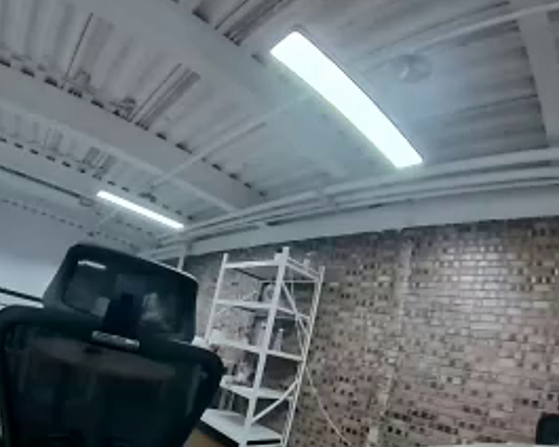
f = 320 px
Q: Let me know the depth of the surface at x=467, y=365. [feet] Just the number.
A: 6.9
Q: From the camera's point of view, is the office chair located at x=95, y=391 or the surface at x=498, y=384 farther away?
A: surface at x=498, y=384
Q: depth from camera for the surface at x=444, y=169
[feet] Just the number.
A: 8.1
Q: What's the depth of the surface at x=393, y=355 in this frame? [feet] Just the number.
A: 8.4
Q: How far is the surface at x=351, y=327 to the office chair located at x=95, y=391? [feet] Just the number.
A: 8.9
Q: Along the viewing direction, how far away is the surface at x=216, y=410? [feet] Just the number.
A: 10.6
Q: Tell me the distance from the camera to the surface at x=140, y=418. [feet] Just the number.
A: 1.9
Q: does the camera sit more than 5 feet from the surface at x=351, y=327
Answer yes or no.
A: Yes
